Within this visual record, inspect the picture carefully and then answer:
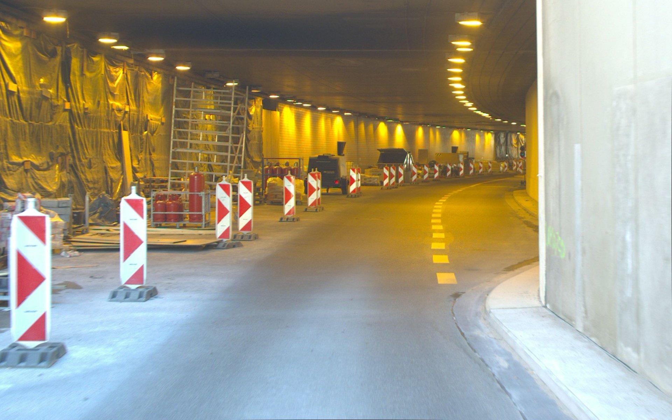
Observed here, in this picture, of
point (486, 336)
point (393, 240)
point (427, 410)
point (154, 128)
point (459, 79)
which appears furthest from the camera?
point (459, 79)

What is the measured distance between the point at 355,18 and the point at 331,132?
1753 inches

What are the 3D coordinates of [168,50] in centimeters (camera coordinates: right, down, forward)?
(-440, -411, 3198)

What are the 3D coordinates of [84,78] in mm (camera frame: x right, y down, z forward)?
(-5755, -2926, 27724)

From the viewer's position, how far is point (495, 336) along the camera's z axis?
11289 mm

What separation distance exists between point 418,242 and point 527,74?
1786 cm

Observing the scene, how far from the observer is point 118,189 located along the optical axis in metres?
30.1

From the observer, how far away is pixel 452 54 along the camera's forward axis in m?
32.4

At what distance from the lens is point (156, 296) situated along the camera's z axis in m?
13.9

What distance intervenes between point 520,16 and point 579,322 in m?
13.4

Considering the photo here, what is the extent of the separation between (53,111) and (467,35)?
30.4 ft

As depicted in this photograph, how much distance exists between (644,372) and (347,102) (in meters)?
55.3

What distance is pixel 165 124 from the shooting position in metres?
35.4

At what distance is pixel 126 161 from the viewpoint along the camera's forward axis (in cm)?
3128

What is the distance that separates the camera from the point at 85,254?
19.7 m

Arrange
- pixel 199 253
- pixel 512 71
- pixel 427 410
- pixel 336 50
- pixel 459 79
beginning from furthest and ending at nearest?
pixel 459 79, pixel 512 71, pixel 336 50, pixel 199 253, pixel 427 410

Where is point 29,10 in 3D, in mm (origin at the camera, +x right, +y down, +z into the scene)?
(-5884, -3753, 23180)

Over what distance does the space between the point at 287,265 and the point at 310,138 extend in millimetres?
44671

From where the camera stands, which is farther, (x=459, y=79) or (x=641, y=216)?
(x=459, y=79)

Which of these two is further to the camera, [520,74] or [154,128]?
[520,74]

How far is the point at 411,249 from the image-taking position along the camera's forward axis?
858 inches

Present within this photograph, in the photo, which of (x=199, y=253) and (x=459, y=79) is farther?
(x=459, y=79)

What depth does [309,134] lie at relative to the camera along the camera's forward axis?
2480 inches
